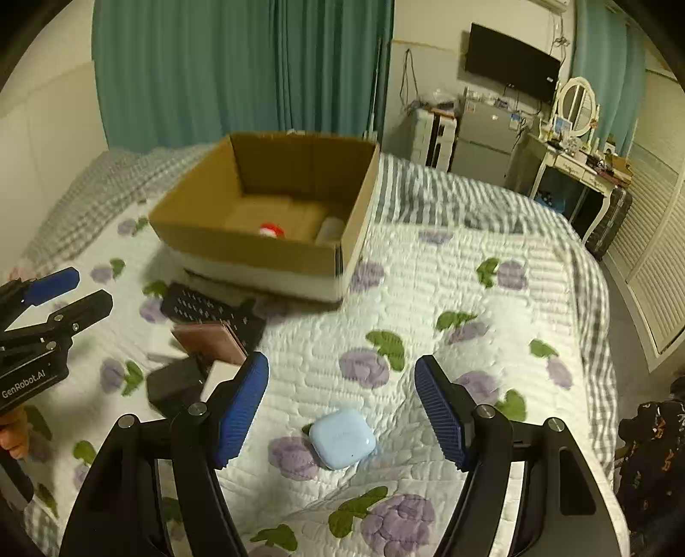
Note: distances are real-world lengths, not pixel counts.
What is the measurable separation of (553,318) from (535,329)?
1.90 inches

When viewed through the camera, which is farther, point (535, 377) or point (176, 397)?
point (176, 397)

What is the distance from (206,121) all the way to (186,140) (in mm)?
192

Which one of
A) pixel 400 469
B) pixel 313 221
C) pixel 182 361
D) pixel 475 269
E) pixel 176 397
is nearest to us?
pixel 400 469

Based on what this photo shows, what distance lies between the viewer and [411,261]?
31.9 cm

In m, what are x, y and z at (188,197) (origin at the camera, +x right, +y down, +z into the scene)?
(-0.194, -0.114, 0.280)

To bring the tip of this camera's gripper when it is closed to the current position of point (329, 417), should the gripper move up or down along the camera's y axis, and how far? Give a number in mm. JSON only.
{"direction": "down", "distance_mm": 74}

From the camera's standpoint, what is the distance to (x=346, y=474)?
18.2 centimetres

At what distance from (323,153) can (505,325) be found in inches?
12.07

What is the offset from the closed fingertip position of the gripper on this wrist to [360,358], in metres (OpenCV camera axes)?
(0.017, 0.032, 0.120)

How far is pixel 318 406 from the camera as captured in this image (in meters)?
0.225

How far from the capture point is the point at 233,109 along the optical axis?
135.4 cm

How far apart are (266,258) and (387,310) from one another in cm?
13.9

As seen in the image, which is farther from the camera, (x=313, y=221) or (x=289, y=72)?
(x=289, y=72)

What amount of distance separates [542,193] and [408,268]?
78.66 inches

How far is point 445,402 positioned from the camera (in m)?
0.079

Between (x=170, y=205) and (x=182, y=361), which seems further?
(x=170, y=205)

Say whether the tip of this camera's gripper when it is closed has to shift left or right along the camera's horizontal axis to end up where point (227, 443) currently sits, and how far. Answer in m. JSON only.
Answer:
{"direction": "left", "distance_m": 0.036}

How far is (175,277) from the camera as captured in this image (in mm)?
312

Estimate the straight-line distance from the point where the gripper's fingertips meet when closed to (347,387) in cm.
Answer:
11.8

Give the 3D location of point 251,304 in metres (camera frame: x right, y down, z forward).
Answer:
(-0.106, 0.019, 0.296)

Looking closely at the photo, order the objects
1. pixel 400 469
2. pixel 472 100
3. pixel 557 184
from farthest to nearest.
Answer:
pixel 557 184 > pixel 472 100 > pixel 400 469

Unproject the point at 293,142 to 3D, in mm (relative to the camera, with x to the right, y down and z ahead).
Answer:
(-66, -197, 315)

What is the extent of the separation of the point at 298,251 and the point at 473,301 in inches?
8.46

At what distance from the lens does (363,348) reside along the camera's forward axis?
0.837 ft

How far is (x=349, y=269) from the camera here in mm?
260

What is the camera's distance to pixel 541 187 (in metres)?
1.540
